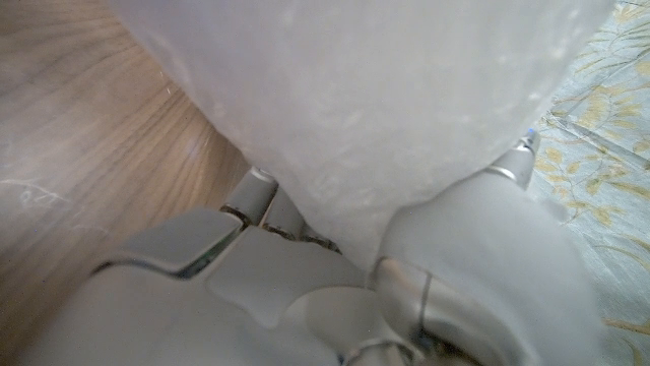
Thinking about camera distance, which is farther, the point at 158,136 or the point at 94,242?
the point at 158,136

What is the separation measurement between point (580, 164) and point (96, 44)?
27.48 inches

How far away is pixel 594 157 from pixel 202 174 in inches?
25.49

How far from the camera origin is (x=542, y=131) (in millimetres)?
492

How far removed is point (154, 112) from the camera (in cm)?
18.8

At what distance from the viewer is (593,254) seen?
34.3 centimetres

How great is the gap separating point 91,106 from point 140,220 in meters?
0.077

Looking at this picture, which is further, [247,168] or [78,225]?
[247,168]

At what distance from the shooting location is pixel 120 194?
0.449ft

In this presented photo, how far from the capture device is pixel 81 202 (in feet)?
0.389

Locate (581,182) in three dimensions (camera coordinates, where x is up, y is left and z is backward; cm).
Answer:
(1.4, -45.6, -40.7)

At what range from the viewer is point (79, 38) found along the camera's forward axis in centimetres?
16.0

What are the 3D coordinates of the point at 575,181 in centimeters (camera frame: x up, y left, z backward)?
(1.6, -45.1, -41.3)

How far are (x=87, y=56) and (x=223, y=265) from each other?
204 mm

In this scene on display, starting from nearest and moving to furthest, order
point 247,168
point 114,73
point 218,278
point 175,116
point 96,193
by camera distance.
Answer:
point 218,278, point 96,193, point 114,73, point 175,116, point 247,168

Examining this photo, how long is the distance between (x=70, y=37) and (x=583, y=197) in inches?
26.48

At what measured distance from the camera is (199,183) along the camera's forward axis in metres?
0.195

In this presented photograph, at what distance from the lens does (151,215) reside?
147 millimetres

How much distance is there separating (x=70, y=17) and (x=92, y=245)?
0.162 metres

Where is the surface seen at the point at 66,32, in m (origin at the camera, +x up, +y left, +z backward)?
(0.100, 0.179, -0.155)

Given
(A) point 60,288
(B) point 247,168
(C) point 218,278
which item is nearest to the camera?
(C) point 218,278

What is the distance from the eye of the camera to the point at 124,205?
136mm
